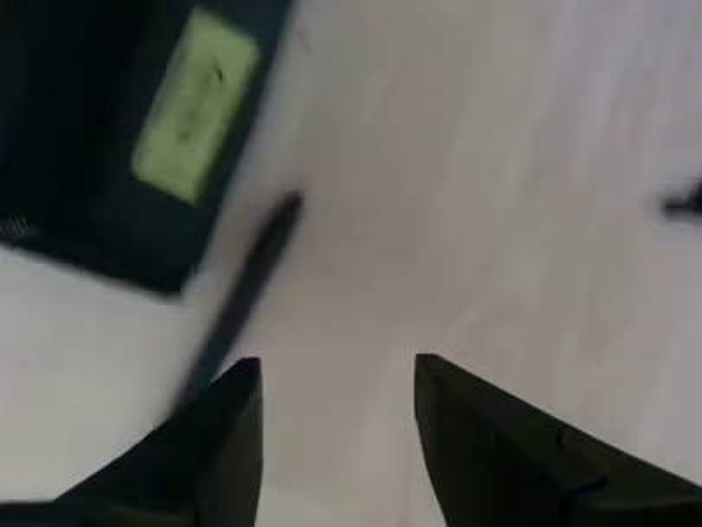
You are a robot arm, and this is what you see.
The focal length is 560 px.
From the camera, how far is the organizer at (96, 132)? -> Approx. 16.0 cm.
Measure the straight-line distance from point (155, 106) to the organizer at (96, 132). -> Approx. 1.9 cm.
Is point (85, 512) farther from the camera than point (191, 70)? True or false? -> False.
